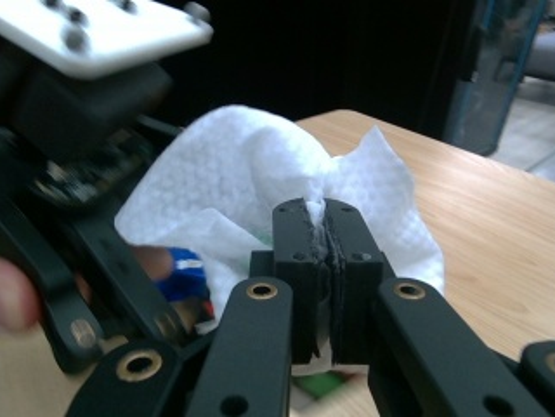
Question: depth of the spot at pixel (212, 91)
[centimeters] A rough figure will do. Don't use digits.
Answer: one hundred fourteen centimetres

Question: Taking depth into account, what's the distance between the spot at pixel (545, 49) and the spot at pixel (189, 214) in centimeters? A rough figure will do. Don't use digits.
Answer: three hundred twenty-three centimetres

Question: which is deeper the spot at pixel (401, 311) or the spot at pixel (262, 167)
Answer: the spot at pixel (262, 167)

Question: which of the spot at pixel (545, 49) and the spot at pixel (97, 171) does the camera see from farther away
Answer: the spot at pixel (545, 49)

Question: Out of the spot at pixel (335, 315) and the spot at pixel (189, 214), which is closer in?
Answer: the spot at pixel (335, 315)

